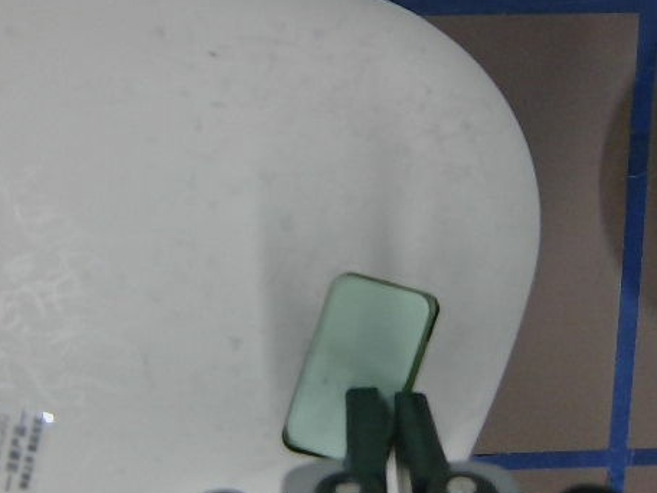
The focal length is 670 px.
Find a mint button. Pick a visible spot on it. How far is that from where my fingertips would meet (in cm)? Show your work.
Where the fingertips would meet: at (389, 437), depth ≈ 16.0 cm
Mint button: at (356, 352), depth ≈ 14.4 cm
Ahead = object depth - fingertip depth = 14.4 - 16.0 = -1.6 cm
Right of the fingertips ≈ -0.8 cm
Down from the fingertips ≈ -2.4 cm
Distance = sqrt(ahead^2 + right^2 + down^2) = sqrt((-1.6)^2 + (-0.8)^2 + (-2.4)^2) = 3.0 cm
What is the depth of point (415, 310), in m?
0.144
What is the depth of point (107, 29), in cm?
13.2
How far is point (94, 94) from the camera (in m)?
0.133
